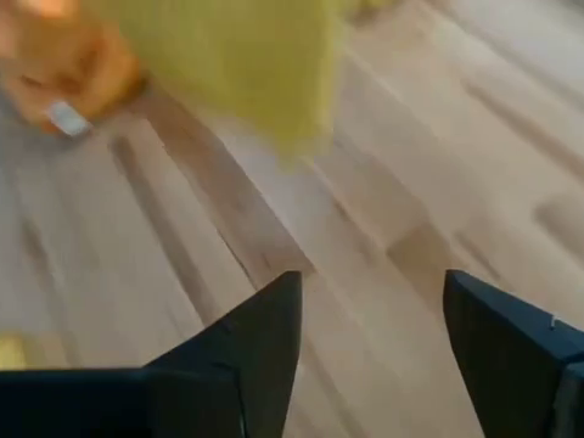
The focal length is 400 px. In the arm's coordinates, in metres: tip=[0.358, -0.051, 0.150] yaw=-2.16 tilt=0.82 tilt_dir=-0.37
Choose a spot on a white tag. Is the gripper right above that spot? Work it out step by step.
White tag: at (72, 123)
Where the gripper would land: (415, 353)
Gap right in the picture ≈ -0.295 m
Gap up in the picture ≈ 0.204 m
Picture right, in the arm's axes = (cos(yaw), sin(yaw)) = (cos(-2.16), sin(-2.16)) = (-0.556, -0.831)
Picture up, in the arm's axes = (-sin(yaw), cos(yaw)) = (0.831, -0.556)
Move = gap right × picture right + gap up × picture up = -0.295 × (-0.556, -0.831) + 0.204 × (0.831, -0.556) = (0.334, 0.132) m
Goal = tip + move = (0.358, -0.051) + (0.334, 0.132) = (0.692, 0.081) m
Length of the move = √(0.334² + 0.132²) = 0.359 m
Lined up (within 0.02 m)? 0.359 ≥ 0.02, so no
